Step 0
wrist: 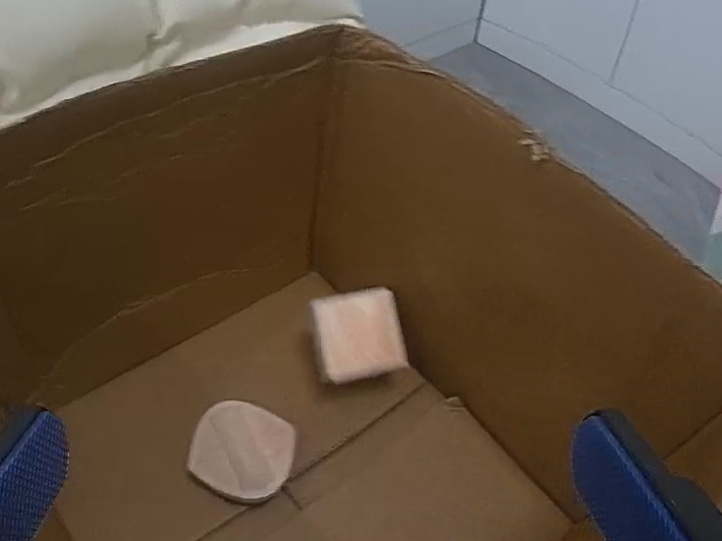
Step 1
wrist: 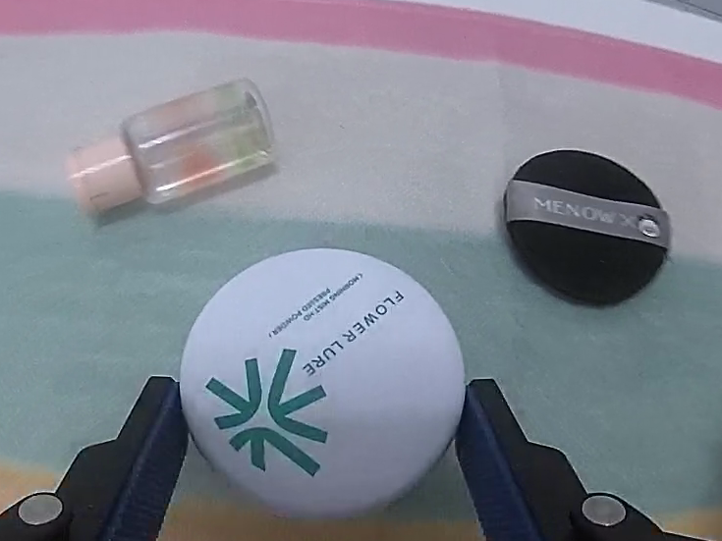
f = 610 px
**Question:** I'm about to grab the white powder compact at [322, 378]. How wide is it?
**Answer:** 5.3 cm

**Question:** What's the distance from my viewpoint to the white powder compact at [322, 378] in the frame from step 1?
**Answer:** 10.5 cm

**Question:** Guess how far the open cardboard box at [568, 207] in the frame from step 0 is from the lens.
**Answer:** 26.2 cm

